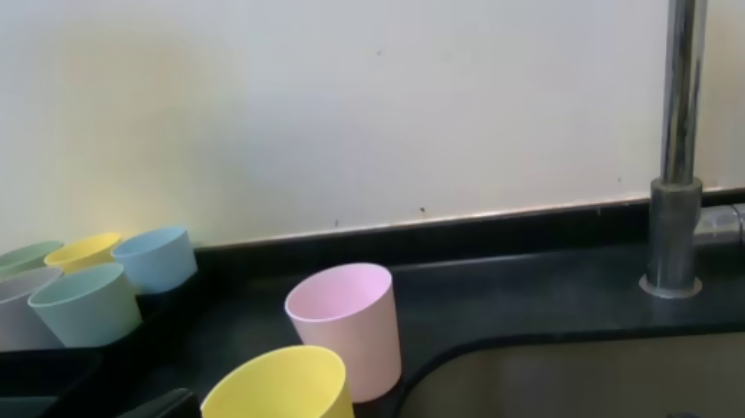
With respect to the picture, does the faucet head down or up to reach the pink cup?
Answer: Down.
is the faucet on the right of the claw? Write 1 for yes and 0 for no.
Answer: 1
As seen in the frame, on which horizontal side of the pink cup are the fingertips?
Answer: Right.
